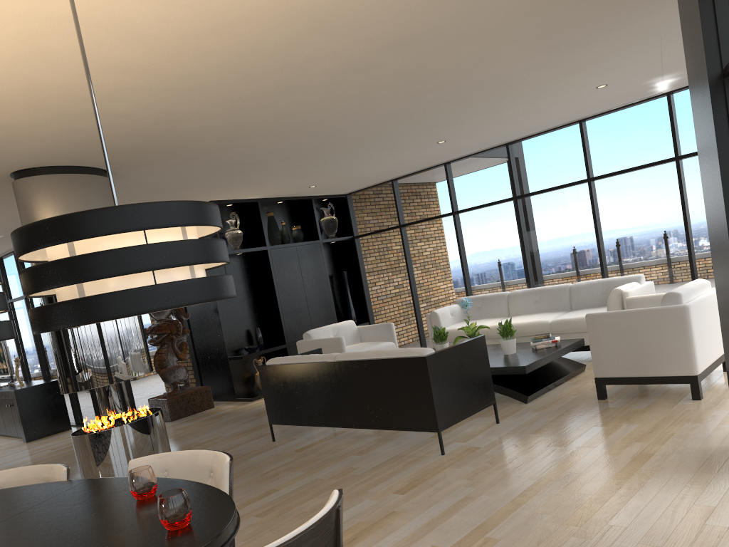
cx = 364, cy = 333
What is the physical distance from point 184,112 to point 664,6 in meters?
3.22

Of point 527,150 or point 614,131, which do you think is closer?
point 614,131

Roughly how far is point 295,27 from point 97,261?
231 centimetres

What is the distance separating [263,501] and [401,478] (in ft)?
3.19

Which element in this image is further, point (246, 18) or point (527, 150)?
point (527, 150)

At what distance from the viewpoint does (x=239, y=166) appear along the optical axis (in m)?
6.46

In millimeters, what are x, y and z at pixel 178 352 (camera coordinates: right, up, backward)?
(-2502, -257, -8445)

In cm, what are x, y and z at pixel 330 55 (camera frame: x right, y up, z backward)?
(-20, 167, -378)

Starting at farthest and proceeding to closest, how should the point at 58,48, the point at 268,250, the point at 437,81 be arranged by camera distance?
1. the point at 268,250
2. the point at 437,81
3. the point at 58,48

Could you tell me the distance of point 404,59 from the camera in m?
4.09

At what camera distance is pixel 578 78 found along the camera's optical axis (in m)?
5.45

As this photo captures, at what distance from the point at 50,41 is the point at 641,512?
3.62 m

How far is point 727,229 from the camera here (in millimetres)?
3085

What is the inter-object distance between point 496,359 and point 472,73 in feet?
8.94

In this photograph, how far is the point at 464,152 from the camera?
8245 millimetres

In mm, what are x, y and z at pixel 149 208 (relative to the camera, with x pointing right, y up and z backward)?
(-514, 299, -1501)

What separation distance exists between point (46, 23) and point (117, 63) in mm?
575

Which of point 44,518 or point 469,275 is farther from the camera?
point 469,275

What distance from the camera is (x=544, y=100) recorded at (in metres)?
6.06

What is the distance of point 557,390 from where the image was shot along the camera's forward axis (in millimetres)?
5967

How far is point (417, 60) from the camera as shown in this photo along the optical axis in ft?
13.6

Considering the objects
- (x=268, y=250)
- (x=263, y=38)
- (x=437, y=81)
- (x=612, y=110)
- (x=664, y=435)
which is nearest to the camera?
(x=263, y=38)

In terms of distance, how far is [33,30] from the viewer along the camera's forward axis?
2.78 m
